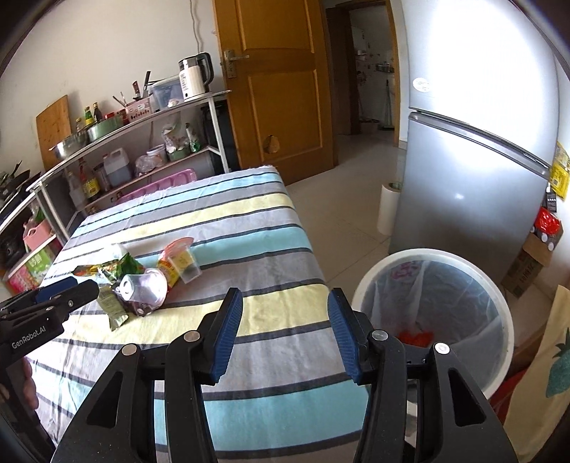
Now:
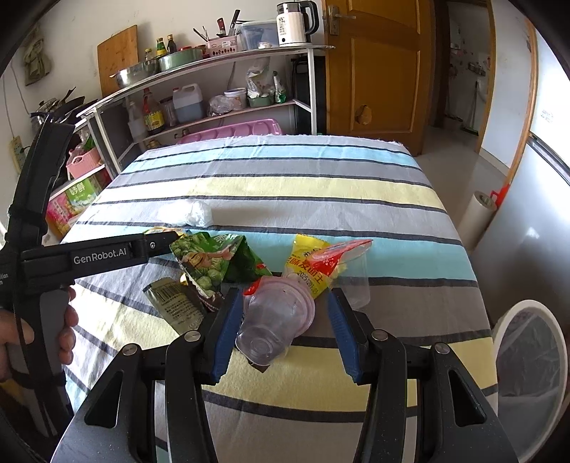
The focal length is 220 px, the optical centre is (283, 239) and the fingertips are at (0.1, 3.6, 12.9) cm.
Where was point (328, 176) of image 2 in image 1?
[200, 209]
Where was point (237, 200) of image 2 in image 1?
[143, 240]
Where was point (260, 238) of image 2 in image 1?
[151, 258]
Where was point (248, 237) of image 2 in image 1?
[145, 259]
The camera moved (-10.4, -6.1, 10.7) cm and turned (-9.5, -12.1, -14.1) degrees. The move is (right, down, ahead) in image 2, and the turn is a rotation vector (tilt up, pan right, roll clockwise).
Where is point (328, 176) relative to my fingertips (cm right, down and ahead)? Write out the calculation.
In image 1: (200, 209)
Lens distortion: too large to triangulate
Estimated depth ≈ 27.2 cm
Right of the camera ≈ 5.8 cm
Down from the camera ≈ -8.1 cm
From the fingertips = (right, down, depth) - fingertips = (5.8, -8.1, 27.2) - (0.1, 3.6, 12.9) = (5.7, -11.7, 14.3) cm
Between the fingers? no
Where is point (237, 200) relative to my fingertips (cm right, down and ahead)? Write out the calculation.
In image 1: (143, 240)
Lens distortion: too large to triangulate
Estimated depth ≈ 25.3 cm
Right of the camera ≈ -5.4 cm
Down from the camera ≈ -4.6 cm
From the fingertips = (right, down, depth) - fingertips = (-5.4, -4.6, 25.3) - (0.1, 3.6, 12.9) = (-5.5, -8.2, 12.4) cm
Between the fingers? no
